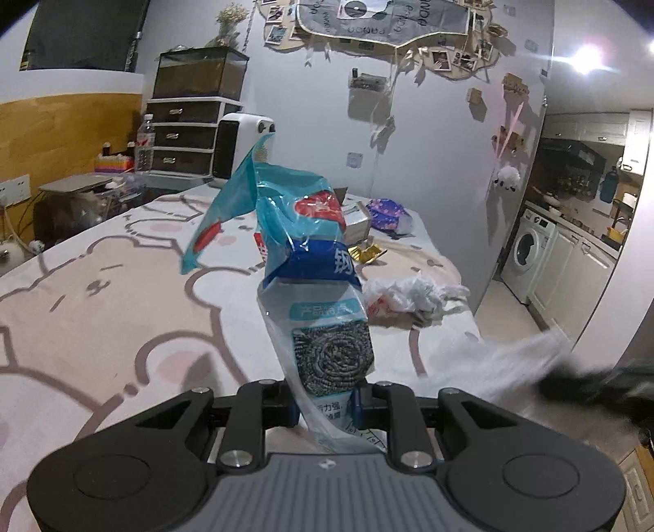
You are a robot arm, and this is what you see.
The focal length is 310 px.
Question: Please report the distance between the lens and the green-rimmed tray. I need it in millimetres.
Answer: green-rimmed tray not visible

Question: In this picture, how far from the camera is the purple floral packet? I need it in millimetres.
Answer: 707

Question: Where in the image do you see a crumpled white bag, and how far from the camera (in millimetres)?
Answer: (409, 296), 371 millimeters

